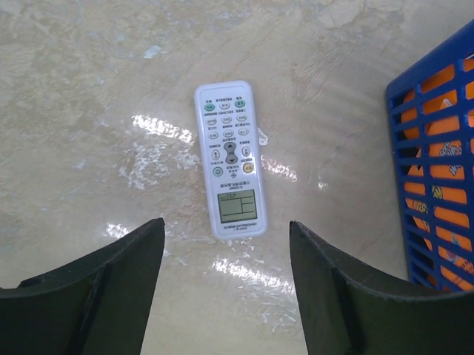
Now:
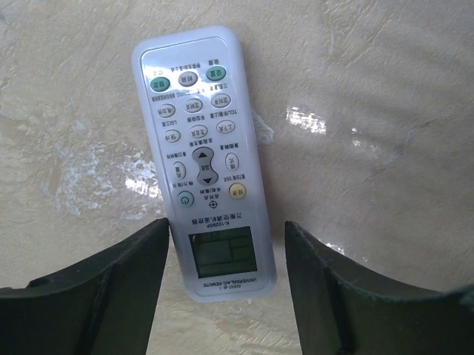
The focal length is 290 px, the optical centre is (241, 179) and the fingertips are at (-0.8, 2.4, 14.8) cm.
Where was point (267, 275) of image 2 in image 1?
[263, 221]
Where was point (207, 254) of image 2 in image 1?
[227, 208]
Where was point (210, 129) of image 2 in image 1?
[235, 132]
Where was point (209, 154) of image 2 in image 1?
[234, 146]
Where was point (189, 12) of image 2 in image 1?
[222, 72]
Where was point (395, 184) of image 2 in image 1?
[337, 169]
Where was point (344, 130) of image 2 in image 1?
[306, 138]
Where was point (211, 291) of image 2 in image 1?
[228, 232]
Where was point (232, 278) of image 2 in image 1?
[242, 223]
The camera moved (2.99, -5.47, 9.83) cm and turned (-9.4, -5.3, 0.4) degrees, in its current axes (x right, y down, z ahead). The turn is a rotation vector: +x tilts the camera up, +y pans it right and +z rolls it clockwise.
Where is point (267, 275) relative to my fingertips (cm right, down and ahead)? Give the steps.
Same point in image 1: (263, 221)
Lens distortion: small
Without the rotation = (263, 221) rotated by (9.4, 5.3, -0.4) degrees = (290, 173)
Shift in y = 173 − 275 = -102 px
Pixels from centre = 173 − 179 = -6 px
Depth = (focal length × move down − pixels from centre × move ahead) ÷ shift = (290 × (-5.47) − (-6) × 9.83) ÷ (-102) = (-1586.3 − (-58.98)) ÷ (-102) = -1527.32 ÷ (-102) = 15.0 cm
Right of the camera = (x − centre x) × depth ÷ focal length = (267 − 241) × 15.0 ÷ 290 = 1.3 cm
Down from the camera = (y − centre y) × depth ÷ focal length = (275 − 179) × 15.0 ÷ 290 = 5.0 cm
Offset = (right, down, depth) − fingertips = (1.3, 5.0, 15.0) − (-0.8, 2.4, 14.8) = (2.1, 2.6, 0.2) cm
Would closing now pinch that exact spot? maybe
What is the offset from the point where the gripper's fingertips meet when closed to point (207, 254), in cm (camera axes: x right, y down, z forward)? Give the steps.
Same point in image 1: (227, 208)
Lens distortion: small
Without the rotation = (227, 208) rotated by (9.4, 5.3, -0.4) degrees = (254, 160)
Shift in y = 160 − 254 = -94 px
Pixels from centre = 160 − 179 = -19 px
Depth = (focal length × move down − pixels from centre × move ahead) ÷ shift = (290 × (-5.47) − (-19) × 9.83) ÷ (-94) = (-1586.3 − (-186.77)) ÷ (-94) = -1399.53 ÷ (-94) = 14.9 cm
Right of the camera = (x − centre x) × depth ÷ focal length = (207 − 241) × 14.9 ÷ 290 = -1.7 cm
Down from the camera = (y − centre y) × depth ÷ focal length = (254 − 179) × 14.9 ÷ 290 = 3.9 cm
Offset = (right, down, depth) − fingertips = (-1.7, 3.9, 14.9) − (-0.8, 2.4, 14.8) = (-0.9, 1.5, 0.1) cm
Would closing now pinch that exact spot? maybe
